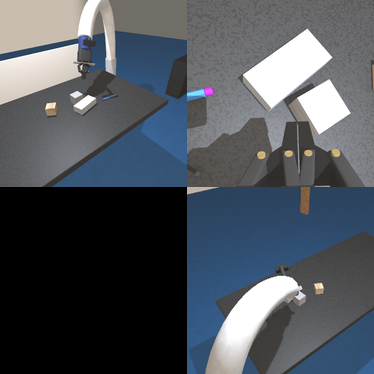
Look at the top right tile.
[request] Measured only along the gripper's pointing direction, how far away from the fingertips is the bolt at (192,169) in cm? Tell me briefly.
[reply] 3.7 cm.
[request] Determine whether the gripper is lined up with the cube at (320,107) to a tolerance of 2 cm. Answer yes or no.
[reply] No
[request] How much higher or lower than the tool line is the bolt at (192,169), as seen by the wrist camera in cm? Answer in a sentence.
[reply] The bolt at (192,169) is 7.5 cm down.
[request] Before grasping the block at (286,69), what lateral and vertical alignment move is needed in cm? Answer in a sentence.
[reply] It needs 1.2 cm to the left and 1.4 cm up.
